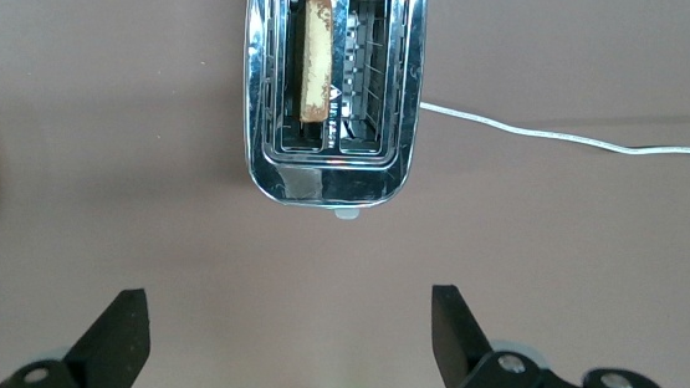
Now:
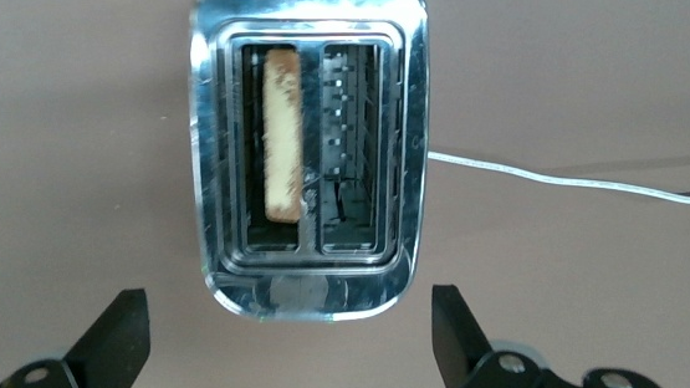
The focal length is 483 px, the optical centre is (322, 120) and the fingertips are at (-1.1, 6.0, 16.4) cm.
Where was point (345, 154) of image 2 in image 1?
[354, 92]
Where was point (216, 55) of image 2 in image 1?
out of view
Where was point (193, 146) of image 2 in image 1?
[247, 63]
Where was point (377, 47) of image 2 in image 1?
out of view
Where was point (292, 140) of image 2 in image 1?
[328, 54]
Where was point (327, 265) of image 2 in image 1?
[343, 162]
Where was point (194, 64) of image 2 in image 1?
[252, 1]
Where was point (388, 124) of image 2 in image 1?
[394, 56]
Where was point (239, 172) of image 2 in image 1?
[279, 87]
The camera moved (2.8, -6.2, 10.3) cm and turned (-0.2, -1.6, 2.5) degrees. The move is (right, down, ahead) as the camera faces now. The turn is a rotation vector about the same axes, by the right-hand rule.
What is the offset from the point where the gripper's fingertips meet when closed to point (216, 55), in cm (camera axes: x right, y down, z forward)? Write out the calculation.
Match in image 1: out of view, so can't triangulate
Depth ≈ 30.0 cm
Right of the camera = (x - centre x) · depth / focal length = (216 - 322) · 30.0 / 483 = -6.6 cm
Down from the camera = (y - centre y) · depth / focal length = (55 - 120) · 30.0 / 483 = -4.0 cm
Offset = (right, down, depth) - fingertips = (-6.6, -4.0, 30.0) - (-1.1, 6.0, 16.4) = (-5.5, -10.0, 13.6) cm
Would the fingertips close on that exact spot? no
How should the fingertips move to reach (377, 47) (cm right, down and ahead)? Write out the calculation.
Match in image 1: out of view, so can't triangulate
Depth ≈ 31.0 cm
Right of the camera = (x - centre x) · depth / focal length = (377 - 322) · 31.0 / 483 = 3.5 cm
Down from the camera = (y - centre y) · depth / focal length = (47 - 120) · 31.0 / 483 = -4.7 cm
Offset = (right, down, depth) - fingertips = (3.5, -4.7, 31.0) - (-1.1, 6.0, 16.4) = (4.6, -10.7, 14.6) cm
Would the fingertips close on that exact spot? no
